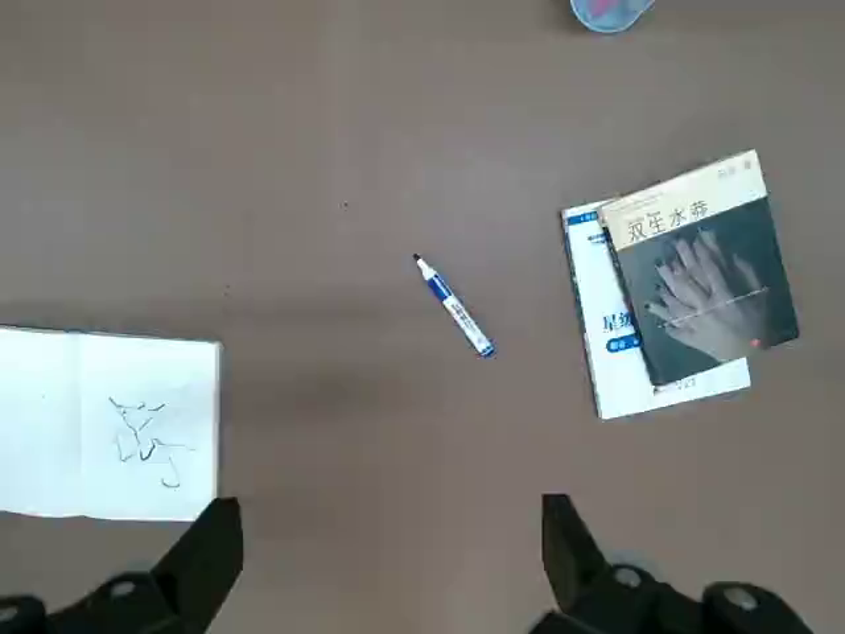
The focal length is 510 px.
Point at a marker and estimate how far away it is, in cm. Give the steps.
Pixel: (432, 278)
Edge pixels: (414, 254), (490, 355)
Apparent size = sqrt((490 - 414)^2 + (355 - 254)^2) = 126 px
Physical size ≈ 13.8 cm
Distance = focal length * physical size / apparent size = 510 * 13.8 / 126 = 55.9 cm
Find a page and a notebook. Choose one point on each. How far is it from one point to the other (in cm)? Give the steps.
Page: pixel (148, 390), depth ≈ 55.4 cm
Notebook: pixel (110, 416), depth ≈ 55.6 cm
Difference across the image ≈ 5.2 cm
Depth difference = 55.6 - 55.4 = 0.2 cm
Distance = sqrt(difference across the image^2 + depth difference^2) = sqrt(5.2^2 + 0.2^2) = 5.2 cm
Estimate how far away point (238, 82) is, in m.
0.523
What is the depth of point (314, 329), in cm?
56.1
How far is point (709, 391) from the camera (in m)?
0.578
